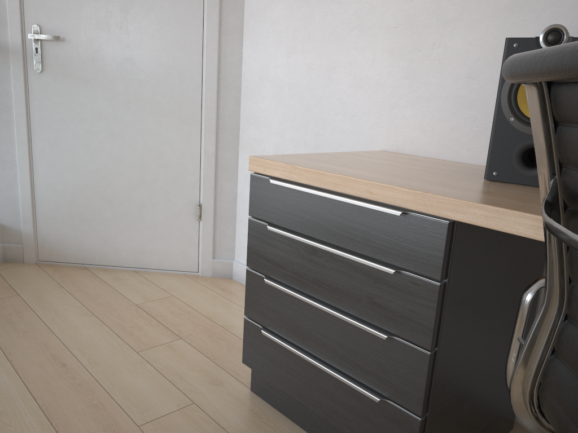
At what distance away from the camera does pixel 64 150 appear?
2430mm

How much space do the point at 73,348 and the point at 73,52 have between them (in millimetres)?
1368

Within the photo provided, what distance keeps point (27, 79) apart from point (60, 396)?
61.6 inches

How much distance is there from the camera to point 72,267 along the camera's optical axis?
8.36ft

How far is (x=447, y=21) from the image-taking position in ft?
5.07

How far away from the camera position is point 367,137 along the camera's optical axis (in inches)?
71.7

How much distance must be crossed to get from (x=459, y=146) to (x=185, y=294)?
1.38m

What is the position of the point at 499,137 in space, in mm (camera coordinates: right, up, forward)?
(493, 184, 1170)

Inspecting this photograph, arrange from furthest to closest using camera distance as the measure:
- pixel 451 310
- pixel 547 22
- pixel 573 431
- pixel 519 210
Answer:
pixel 547 22 → pixel 451 310 → pixel 519 210 → pixel 573 431

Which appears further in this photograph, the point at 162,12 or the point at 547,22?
the point at 162,12

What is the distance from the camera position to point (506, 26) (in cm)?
142

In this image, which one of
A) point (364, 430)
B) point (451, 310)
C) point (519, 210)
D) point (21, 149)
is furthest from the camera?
point (21, 149)

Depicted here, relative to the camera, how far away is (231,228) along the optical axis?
2.49m

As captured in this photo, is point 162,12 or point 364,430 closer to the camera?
point 364,430

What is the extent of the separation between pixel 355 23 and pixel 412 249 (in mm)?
1089

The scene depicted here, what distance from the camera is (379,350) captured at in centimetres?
113

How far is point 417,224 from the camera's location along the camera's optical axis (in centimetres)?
101

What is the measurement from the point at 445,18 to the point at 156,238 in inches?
65.7

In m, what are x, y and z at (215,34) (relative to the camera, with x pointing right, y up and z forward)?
(-0.33, 0.83, 2.27)

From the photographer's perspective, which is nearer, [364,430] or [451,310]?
[451,310]

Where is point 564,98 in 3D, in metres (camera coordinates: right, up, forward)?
(0.34, 0.15, 0.62)

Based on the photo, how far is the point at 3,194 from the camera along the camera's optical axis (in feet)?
8.20

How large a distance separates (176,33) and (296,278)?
149cm
